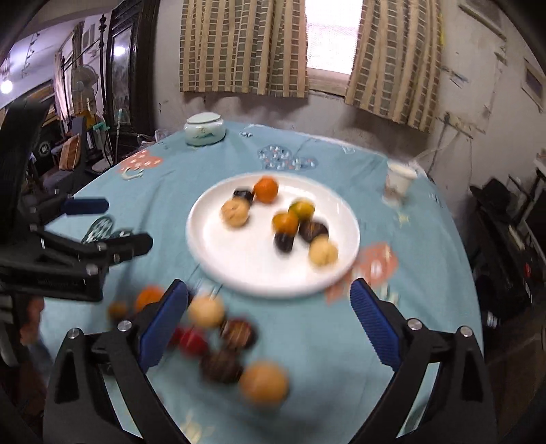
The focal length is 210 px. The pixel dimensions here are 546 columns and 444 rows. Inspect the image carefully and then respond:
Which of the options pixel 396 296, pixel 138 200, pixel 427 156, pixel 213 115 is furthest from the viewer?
pixel 427 156

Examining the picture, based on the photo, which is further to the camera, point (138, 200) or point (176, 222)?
point (138, 200)

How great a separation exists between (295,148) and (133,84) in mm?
1437

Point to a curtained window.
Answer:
(328,38)

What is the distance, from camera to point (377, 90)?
2.356ft

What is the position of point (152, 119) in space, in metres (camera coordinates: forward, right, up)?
(1.405, -0.987, 0.872)

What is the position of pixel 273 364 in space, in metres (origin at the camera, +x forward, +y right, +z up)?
(0.167, 0.003, -0.134)

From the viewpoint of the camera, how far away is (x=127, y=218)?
0.328m

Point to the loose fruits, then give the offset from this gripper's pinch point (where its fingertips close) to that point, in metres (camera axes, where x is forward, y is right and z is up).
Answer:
(221, 366), offset (0.032, -0.047, -0.098)

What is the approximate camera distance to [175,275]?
256 millimetres

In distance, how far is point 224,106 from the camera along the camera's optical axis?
1.189m

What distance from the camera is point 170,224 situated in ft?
1.070

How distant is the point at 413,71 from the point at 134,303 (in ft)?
3.776

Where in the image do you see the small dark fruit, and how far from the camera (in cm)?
(284,241), 27.7 cm

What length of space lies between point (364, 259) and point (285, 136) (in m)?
0.502

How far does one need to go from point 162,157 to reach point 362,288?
0.594 metres

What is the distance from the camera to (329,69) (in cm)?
87.5

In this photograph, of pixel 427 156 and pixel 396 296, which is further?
pixel 427 156

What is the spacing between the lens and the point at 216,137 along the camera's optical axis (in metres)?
0.591

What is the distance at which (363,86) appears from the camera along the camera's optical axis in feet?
2.515
